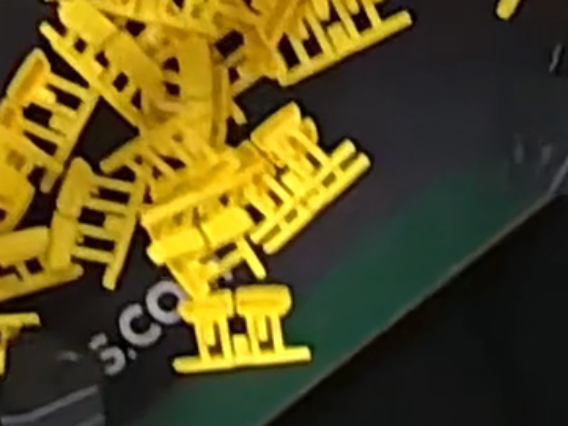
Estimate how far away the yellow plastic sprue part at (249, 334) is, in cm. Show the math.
Opposite edges: (172, 364), (311, 351)
Physical size ~ 4.6 cm
Apparent size = sqrt((311 - 172)**2 + (364 - 351)**2) = 140 px
Focal length ~ 1090 px
Depth = focal length * physical size / apparent size = 1090 * 4.6 / 140 = 35.8 cm
